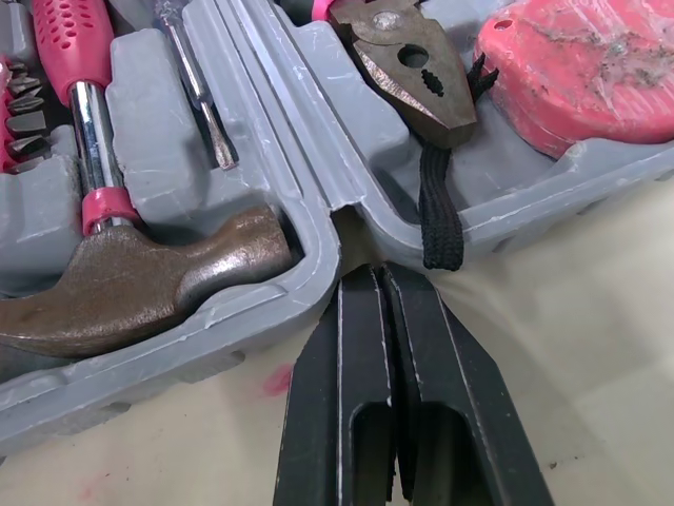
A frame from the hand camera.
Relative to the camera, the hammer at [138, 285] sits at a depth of 8.6 centimetres.
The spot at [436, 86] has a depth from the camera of 11.1 centimetres.
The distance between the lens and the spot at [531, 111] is 10.6 centimetres.
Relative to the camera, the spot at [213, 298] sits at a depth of 8.4 centimetres.
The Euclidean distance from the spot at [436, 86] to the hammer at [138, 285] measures 9.0 centimetres.
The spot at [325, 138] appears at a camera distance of 10.1 centimetres.
